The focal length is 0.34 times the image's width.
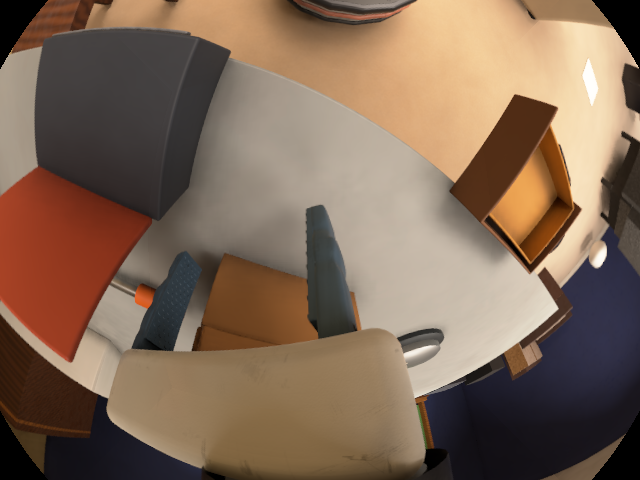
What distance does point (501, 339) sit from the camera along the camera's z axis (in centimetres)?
53.9

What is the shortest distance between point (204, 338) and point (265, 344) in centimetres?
4.6

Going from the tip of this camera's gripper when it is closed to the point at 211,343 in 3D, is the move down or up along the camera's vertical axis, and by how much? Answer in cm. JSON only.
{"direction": "down", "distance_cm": 8.3}

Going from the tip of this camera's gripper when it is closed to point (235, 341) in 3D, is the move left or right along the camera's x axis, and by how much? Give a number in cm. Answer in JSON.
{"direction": "left", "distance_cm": 5.5}

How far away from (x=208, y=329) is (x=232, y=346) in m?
0.021

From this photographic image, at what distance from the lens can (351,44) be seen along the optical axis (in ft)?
1.924

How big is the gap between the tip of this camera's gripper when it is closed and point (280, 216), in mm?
50

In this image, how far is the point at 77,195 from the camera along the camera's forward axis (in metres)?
0.080

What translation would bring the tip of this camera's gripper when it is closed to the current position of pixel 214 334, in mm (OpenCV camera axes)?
(-70, 78, -3)

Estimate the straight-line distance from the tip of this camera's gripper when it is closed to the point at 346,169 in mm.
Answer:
52

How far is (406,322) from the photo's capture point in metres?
0.313

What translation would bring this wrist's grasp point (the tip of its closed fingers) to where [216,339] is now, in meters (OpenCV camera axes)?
(-0.067, 0.081, -0.005)

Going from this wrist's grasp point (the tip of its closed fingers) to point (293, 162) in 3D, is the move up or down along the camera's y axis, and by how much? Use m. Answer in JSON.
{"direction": "up", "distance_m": 0.045}

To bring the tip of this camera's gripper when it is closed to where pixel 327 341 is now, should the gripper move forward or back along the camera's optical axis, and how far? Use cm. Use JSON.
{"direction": "back", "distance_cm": 8.3}

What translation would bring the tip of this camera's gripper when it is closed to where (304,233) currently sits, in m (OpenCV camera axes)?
(-0.008, 0.005, 0.053)

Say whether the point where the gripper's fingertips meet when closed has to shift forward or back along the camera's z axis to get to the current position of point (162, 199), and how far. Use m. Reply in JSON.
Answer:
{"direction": "back", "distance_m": 0.029}

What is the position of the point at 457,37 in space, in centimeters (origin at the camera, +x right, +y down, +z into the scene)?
(59.5, -87.7, 51.3)

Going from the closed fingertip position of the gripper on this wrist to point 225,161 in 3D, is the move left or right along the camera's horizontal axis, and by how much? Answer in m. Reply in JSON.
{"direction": "left", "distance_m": 0.064}

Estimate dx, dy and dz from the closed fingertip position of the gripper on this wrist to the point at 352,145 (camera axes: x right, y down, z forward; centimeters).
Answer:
(2.9, -5.6, 0.7)
